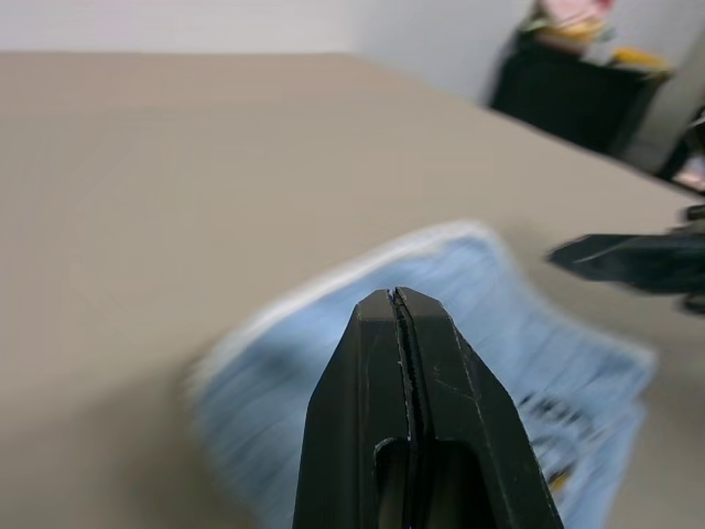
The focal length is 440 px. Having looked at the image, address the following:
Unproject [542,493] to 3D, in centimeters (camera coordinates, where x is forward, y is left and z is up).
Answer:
(5.4, -2.4, -2.9)

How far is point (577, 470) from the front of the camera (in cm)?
17.4

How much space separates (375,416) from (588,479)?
159mm

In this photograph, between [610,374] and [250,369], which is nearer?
[250,369]

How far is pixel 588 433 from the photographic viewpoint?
7.45 inches

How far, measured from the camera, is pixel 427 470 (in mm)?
61

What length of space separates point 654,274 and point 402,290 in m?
0.19

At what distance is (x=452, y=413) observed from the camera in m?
0.06

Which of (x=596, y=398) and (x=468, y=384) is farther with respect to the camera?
(x=596, y=398)

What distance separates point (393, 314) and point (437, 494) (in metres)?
0.03

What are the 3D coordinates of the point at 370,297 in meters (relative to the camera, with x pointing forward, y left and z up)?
(0.090, -0.004, -0.006)

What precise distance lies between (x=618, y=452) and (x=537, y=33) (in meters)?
1.12

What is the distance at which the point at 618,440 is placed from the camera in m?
0.19

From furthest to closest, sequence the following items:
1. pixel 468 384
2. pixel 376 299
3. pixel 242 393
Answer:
1. pixel 242 393
2. pixel 376 299
3. pixel 468 384

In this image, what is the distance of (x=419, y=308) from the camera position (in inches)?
3.25

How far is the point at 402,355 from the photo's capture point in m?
0.07

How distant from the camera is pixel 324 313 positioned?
0.548 feet

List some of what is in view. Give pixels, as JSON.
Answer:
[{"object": "towel", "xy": [502, 314]}]
